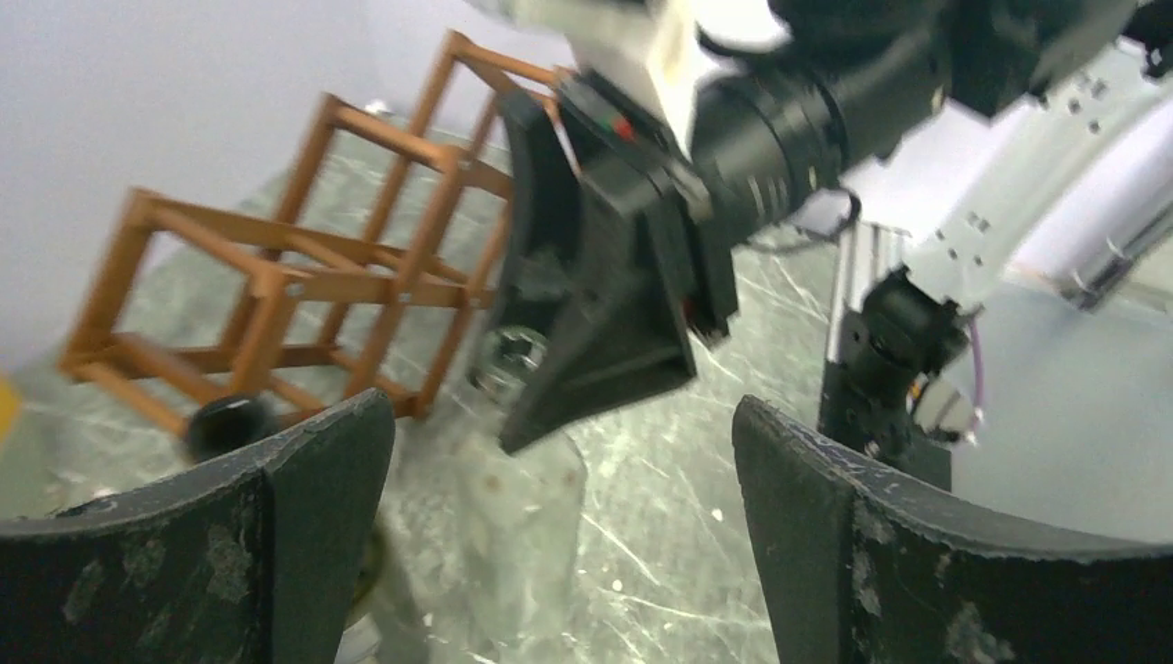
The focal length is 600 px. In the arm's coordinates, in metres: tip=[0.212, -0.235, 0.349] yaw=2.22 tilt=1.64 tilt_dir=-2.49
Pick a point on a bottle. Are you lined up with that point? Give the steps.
Bottle: pixel (523, 490)
Going straight down, the gripper lands: below the image
Gap right in the image ≈ -0.013 m
Gap up in the image ≈ 0.035 m
Image right, in the arm's axes = (cos(yaw), sin(yaw)) = (cos(2.22), sin(2.22)) = (-0.605, 0.797)
Image up, in the arm's axes = (-sin(yaw), cos(yaw)) = (-0.797, -0.605)
Move = gap right × image right + gap up × image up = -0.013 × (-0.605, 0.797) + 0.035 × (-0.797, -0.605) = (-0.020, -0.032) m
Target = tip + move = (0.212, -0.235) + (-0.020, -0.032) = (0.192, -0.267) m
Distance to move = √((-0.020)² + (-0.032)²) = 0.038 m
Lined up (within 0.02 m)? 0.038 ≥ 0.02, so no
